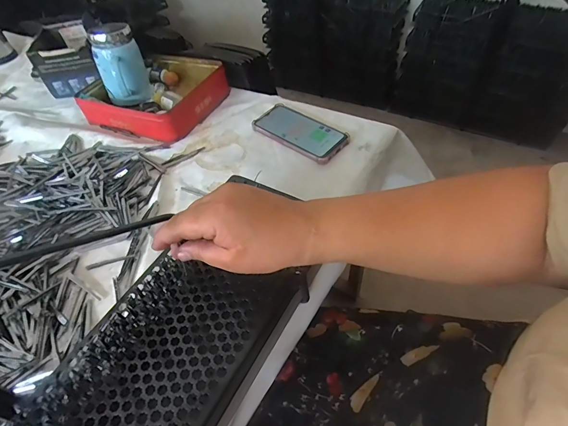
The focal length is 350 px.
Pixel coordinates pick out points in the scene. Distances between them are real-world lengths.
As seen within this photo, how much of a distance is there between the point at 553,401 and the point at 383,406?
0.156 m

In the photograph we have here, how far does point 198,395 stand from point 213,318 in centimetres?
6.6

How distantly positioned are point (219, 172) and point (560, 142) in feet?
4.776

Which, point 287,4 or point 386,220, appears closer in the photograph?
point 386,220

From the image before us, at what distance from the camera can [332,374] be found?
1.247ft

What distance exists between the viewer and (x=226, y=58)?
0.689 m

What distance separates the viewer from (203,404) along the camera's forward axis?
0.285 meters

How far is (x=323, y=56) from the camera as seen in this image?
4.908 ft

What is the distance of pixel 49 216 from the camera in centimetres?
50.6

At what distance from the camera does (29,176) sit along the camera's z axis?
1.819 feet

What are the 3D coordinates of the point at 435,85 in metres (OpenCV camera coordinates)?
(0.601, -0.507, 1.411)

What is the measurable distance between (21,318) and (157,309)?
19.8 cm

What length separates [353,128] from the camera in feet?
2.015

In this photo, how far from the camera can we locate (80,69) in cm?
75.2

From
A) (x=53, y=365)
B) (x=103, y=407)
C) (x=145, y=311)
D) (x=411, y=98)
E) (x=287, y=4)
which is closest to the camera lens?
(x=103, y=407)

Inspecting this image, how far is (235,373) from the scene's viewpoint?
301mm

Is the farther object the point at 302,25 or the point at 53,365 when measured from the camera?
the point at 302,25

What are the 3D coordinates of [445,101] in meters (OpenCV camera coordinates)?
(0.661, -0.456, 1.456)

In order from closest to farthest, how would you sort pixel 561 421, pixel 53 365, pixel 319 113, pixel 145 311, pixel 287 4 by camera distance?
1. pixel 561 421
2. pixel 145 311
3. pixel 53 365
4. pixel 319 113
5. pixel 287 4

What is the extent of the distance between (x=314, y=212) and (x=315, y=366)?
195mm

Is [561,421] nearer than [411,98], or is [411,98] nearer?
[561,421]

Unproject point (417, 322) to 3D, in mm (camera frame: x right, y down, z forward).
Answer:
(152, 124, 404)

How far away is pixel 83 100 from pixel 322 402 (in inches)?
25.99
